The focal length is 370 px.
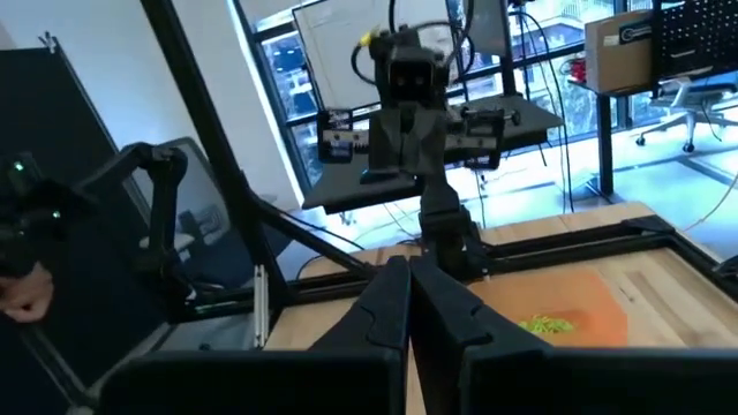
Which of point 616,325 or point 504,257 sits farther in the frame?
point 504,257

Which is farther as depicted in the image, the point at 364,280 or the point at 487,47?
the point at 487,47

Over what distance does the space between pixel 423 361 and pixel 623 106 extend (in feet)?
12.772

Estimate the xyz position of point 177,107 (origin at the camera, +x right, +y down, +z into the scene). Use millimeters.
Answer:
(-1587, -787, 2952)

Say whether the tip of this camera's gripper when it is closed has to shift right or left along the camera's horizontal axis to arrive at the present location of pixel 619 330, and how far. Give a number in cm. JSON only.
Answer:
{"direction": "right", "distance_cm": 28.1}

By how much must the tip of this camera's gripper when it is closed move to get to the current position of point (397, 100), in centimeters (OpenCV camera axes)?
(1.0, -12.5, 26.7)

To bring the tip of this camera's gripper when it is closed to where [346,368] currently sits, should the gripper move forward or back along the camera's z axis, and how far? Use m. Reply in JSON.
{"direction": "back", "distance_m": 0.075}

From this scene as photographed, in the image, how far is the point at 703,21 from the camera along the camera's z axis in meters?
1.694

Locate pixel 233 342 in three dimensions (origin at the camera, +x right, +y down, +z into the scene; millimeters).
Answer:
(-782, 744, 2032)

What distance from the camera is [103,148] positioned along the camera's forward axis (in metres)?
2.167

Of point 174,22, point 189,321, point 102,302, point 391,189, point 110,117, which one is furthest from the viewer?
point 110,117

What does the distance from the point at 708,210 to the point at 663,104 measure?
1236mm

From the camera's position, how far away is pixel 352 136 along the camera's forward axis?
0.377m

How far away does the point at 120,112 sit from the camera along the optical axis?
2.434m

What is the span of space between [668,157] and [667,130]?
0.549m

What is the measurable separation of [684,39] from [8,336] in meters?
3.441

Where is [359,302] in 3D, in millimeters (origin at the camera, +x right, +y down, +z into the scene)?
(-3, 19, 75)

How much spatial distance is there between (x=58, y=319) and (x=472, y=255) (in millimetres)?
2223

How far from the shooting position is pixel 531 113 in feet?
3.635

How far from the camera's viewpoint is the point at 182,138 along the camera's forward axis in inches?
78.00

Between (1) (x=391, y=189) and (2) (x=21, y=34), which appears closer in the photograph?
(1) (x=391, y=189)

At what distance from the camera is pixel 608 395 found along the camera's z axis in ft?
0.116

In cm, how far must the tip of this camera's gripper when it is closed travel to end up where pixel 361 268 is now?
62.7

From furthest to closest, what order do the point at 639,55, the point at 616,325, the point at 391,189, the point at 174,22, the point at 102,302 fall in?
the point at 102,302 > the point at 639,55 > the point at 391,189 > the point at 174,22 > the point at 616,325

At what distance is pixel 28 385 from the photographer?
175.9cm

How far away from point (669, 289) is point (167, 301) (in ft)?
3.028

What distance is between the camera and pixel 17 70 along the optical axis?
5.960 ft
